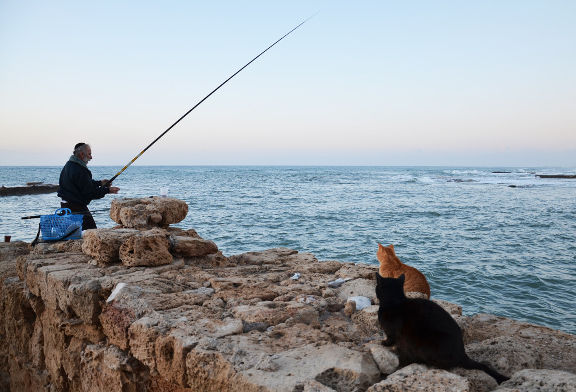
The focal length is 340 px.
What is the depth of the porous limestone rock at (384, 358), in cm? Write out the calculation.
Edge pixels: (374, 345), (390, 374)
True size ≈ 21.8 cm
Size in the image = √((390 - 374)² + (374 - 345)²) = 33 px
Distance = focal length · true size / size in the image = 340 · 21.8 / 33 = 224.6 cm
